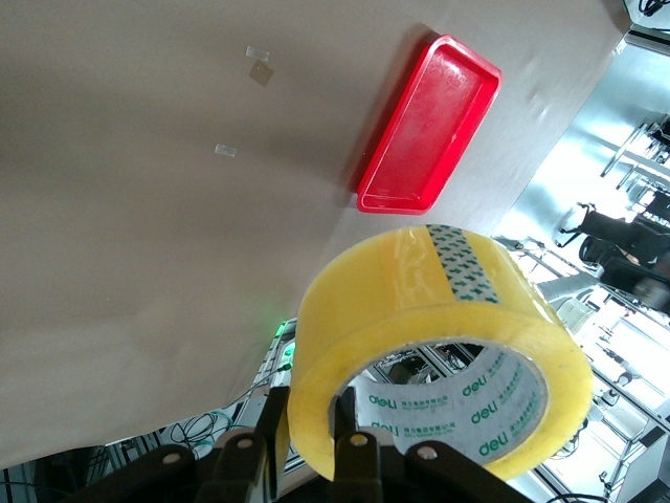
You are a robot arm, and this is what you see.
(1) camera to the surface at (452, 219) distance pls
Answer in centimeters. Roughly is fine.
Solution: 116 centimeters
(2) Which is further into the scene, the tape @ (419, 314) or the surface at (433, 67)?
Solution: the surface at (433, 67)
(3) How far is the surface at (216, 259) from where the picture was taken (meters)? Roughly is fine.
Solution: 0.68 meters
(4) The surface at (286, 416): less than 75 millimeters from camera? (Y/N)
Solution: N
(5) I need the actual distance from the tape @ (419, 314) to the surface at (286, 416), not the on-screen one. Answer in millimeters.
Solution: 66 millimeters
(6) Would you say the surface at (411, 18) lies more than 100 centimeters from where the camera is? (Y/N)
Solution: N
